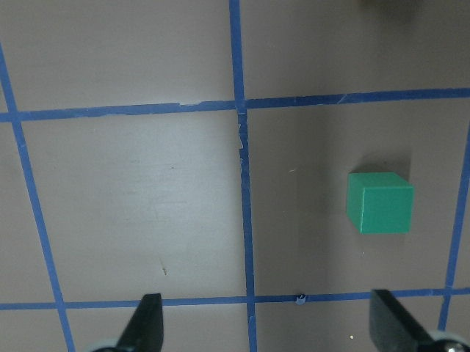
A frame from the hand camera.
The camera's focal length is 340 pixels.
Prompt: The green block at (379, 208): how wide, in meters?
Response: 0.063 meters.

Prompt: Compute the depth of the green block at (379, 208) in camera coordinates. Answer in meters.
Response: 0.330 meters.

